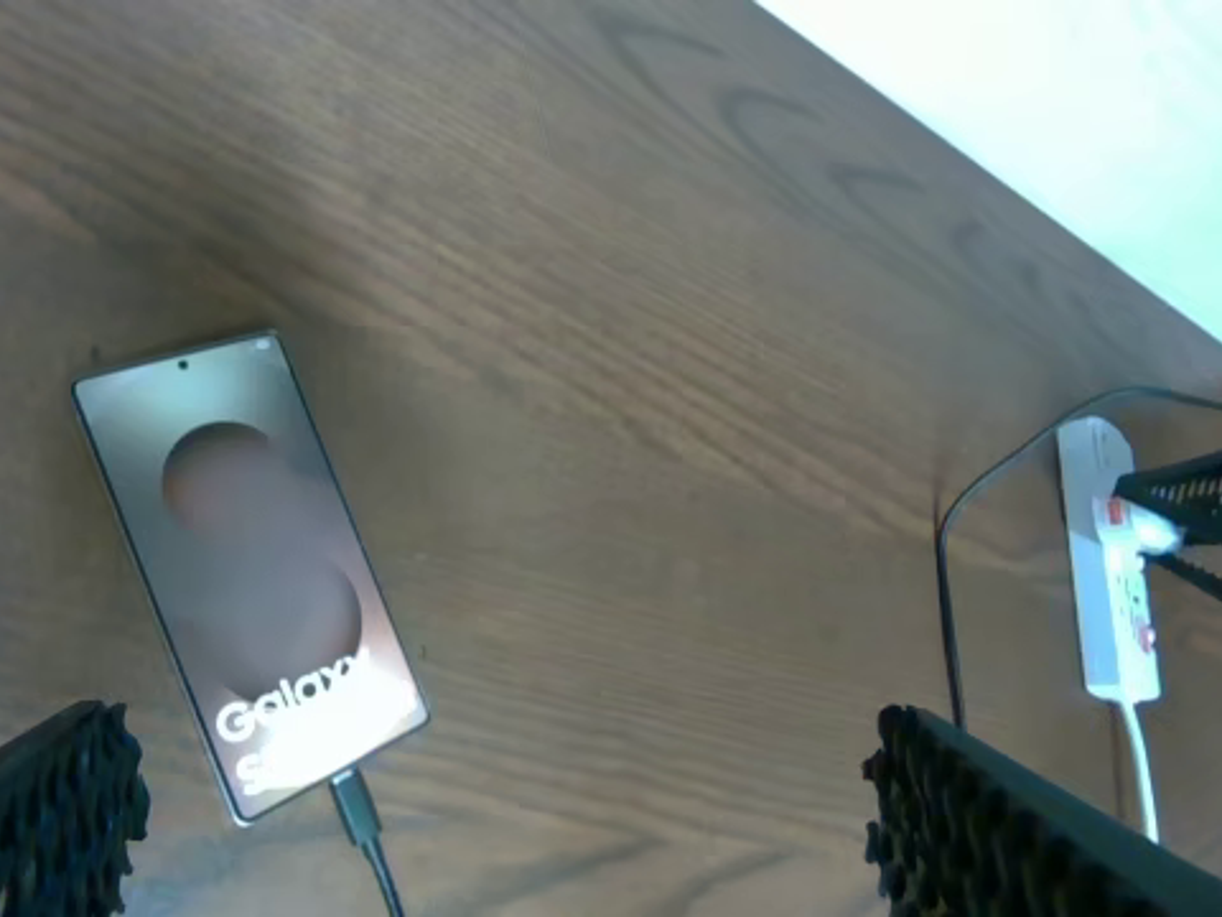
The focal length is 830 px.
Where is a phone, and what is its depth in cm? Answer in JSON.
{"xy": [204, 444], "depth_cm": 29.3}
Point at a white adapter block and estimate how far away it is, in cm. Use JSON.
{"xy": [1106, 546], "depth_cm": 58.5}
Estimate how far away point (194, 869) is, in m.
0.269
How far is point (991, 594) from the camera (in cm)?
54.4
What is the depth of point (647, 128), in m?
0.474
